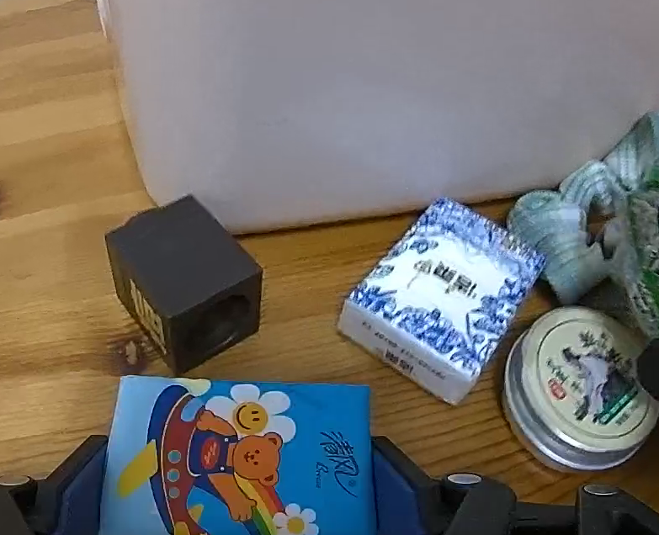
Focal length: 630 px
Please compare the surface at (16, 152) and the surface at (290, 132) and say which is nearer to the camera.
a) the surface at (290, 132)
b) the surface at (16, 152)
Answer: a) the surface at (290, 132)
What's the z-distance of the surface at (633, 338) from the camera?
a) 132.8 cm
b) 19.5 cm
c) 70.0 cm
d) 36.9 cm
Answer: b) 19.5 cm
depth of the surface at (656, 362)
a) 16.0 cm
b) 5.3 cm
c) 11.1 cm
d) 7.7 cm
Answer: a) 16.0 cm
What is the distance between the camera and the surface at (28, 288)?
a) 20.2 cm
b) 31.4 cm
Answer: a) 20.2 cm
